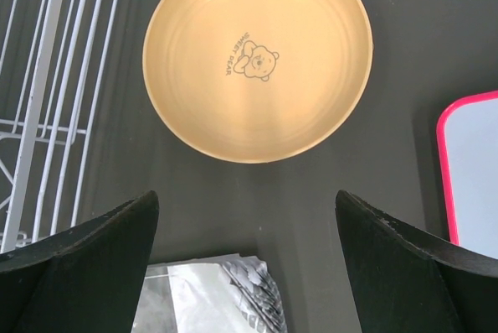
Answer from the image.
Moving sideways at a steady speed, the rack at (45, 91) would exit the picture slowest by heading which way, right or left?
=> right
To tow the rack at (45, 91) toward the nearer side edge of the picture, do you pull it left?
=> yes
